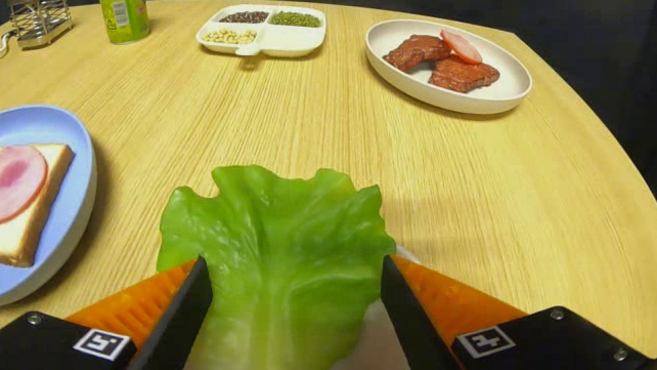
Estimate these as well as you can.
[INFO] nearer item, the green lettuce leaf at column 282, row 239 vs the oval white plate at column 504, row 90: The green lettuce leaf.
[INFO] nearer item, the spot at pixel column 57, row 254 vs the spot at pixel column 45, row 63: The spot at pixel column 57, row 254.
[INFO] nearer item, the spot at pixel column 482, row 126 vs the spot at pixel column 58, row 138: The spot at pixel column 58, row 138.
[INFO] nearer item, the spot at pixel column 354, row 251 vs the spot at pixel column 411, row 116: The spot at pixel column 354, row 251.
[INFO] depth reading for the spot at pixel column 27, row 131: 20.3 cm.
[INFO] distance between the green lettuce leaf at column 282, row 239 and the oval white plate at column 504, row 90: 33.3 cm.
